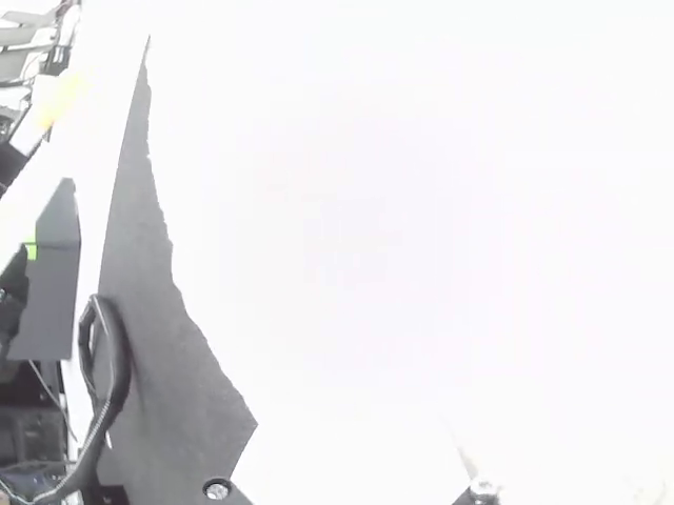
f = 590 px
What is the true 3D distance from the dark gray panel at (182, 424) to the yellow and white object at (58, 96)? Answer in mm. 190
